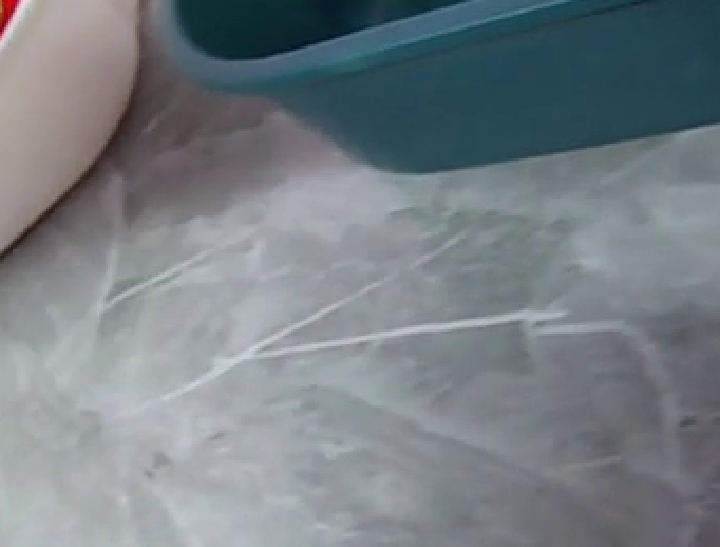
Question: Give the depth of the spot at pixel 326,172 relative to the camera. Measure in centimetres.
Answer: Its depth is about 23.8 cm.

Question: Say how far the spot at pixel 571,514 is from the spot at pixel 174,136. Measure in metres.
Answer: About 0.183 m apart.

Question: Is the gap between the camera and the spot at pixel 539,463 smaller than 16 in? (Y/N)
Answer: Y

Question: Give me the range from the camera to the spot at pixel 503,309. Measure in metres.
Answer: 0.191 m from the camera.

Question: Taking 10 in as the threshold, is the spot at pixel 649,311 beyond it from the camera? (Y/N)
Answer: N

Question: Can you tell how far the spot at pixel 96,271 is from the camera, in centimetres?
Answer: It's roughly 28.3 cm from the lens.

